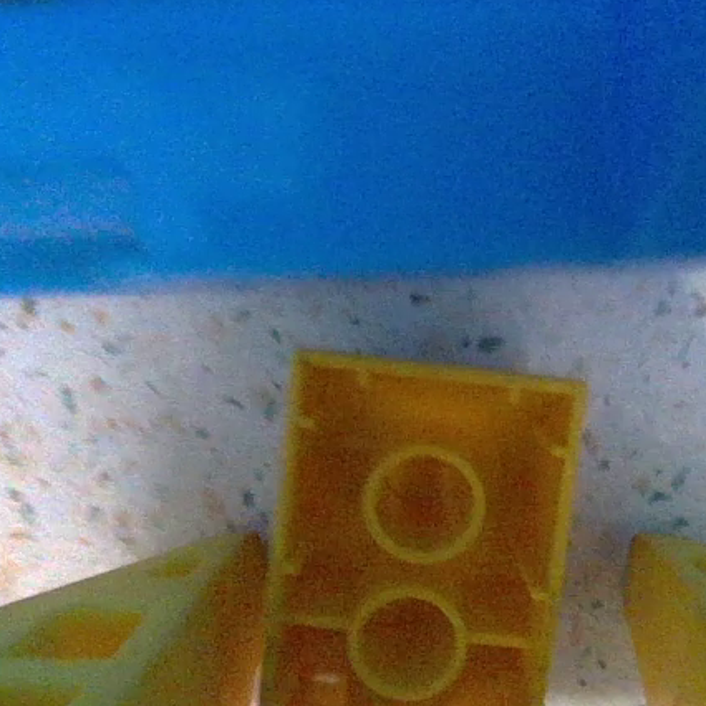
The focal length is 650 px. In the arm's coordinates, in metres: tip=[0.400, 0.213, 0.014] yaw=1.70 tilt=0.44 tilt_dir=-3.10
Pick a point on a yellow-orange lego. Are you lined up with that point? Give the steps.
Yellow-orange lego: at (426, 507)
Where the gripper would land: (444, 569)
Error right in the picture: about -0.002 m
Error up in the picture: about 0.010 m
Picture right, in the arm's axes = (cos(yaw), sin(yaw)) = (cos(1.70), sin(1.70)) = (-0.129, 0.992)
Picture up, in the arm's axes = (-sin(yaw), cos(yaw)) = (-0.992, -0.129)
Move = error right * picture right + error up * picture up = -0.002 * (-0.129, 0.992) + 0.010 * (-0.992, -0.129) = (-0.010, -0.003) m
Target = tip + move = (0.400, 0.213) + (-0.010, -0.003) = (0.390, 0.210) m
Length of the move = sqrt((-0.010)^2 + (-0.003)^2) = 0.010 m
Lined up (within 0.02 m)? 0.010 < 0.02, so yes
